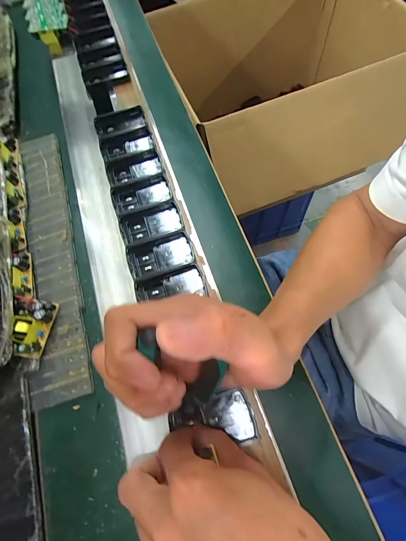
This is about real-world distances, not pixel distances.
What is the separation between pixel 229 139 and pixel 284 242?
2.470 ft

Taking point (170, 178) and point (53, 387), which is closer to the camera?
point (53, 387)

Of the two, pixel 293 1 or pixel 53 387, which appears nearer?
pixel 53 387

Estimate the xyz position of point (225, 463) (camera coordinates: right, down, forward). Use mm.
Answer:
(15, 132, 193)

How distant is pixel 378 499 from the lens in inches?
20.10

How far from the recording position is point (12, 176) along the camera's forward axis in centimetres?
39.5

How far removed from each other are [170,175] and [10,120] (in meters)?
0.31

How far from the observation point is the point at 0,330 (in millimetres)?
296

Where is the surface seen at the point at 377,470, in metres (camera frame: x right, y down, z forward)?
(0.359, 0.412, 0.580)

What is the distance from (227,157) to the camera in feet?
1.80

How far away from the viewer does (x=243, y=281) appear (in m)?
0.36

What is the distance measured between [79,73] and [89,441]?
50.7cm

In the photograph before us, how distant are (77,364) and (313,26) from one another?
1040mm

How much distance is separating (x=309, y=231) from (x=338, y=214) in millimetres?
940

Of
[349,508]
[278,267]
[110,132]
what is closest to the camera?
[349,508]

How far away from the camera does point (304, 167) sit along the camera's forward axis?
1.925 feet

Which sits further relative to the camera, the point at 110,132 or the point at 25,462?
the point at 110,132

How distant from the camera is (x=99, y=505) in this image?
27.0 centimetres

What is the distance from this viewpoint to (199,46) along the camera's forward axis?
723 millimetres

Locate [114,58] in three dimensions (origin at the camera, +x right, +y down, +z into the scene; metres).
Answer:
(-0.136, -0.327, 0.439)

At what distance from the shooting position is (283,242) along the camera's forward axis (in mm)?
1204

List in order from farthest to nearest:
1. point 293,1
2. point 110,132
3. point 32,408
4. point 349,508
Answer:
1. point 293,1
2. point 110,132
3. point 32,408
4. point 349,508

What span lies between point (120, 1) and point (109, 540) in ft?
2.77
